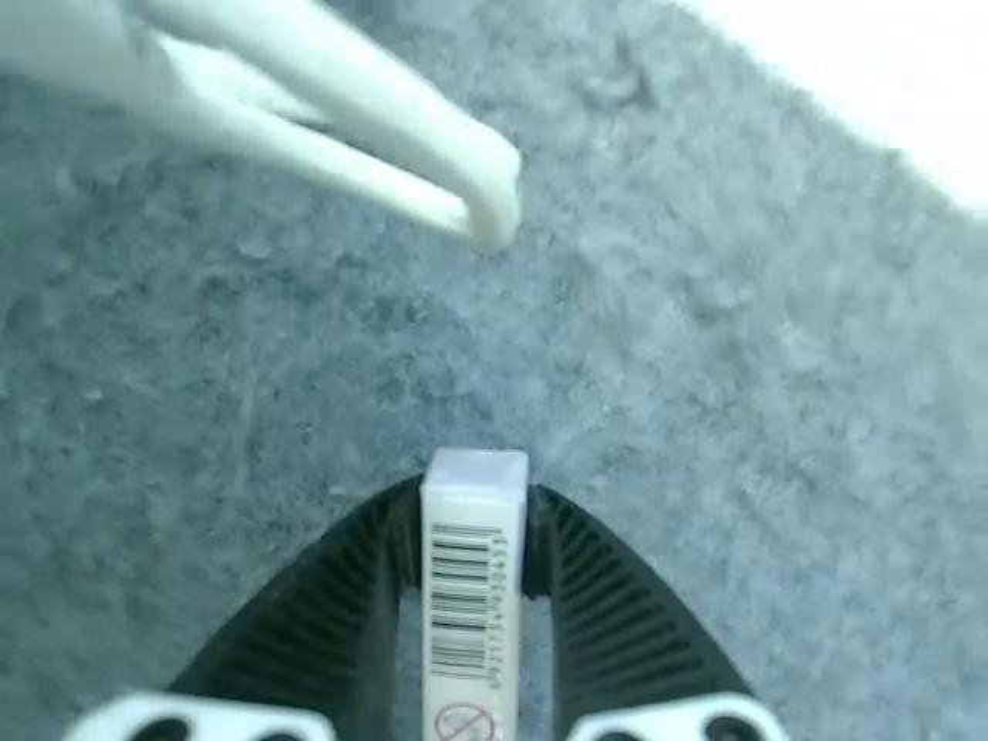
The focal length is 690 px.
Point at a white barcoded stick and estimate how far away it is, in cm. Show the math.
Pixel: (474, 490)
Endpoints: (423, 595), (521, 595)
Apparent size = 521 − 423 = 98 px
True size ≈ 1.7 cm
Distance = focal length × true size ÷ apparent size = 690 × 1.7 ÷ 98 = 12.0 cm
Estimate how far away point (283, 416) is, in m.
0.159
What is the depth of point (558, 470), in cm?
16.0
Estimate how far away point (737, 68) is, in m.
0.154
